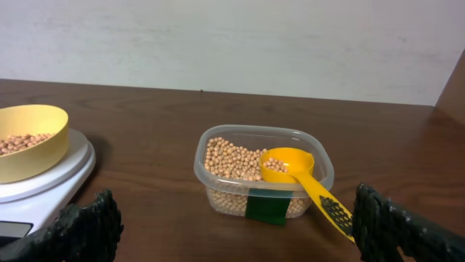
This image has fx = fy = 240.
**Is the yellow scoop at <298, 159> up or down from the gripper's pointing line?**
down

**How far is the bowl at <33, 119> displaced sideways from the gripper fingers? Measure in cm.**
left by 27.0 cm

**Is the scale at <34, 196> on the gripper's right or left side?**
left

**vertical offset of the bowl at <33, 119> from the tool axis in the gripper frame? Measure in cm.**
down by 4.9 cm

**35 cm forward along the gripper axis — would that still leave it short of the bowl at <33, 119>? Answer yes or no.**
no

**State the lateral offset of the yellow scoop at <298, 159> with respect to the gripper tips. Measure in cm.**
right by 8.5 cm

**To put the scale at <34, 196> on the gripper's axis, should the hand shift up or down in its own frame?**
down

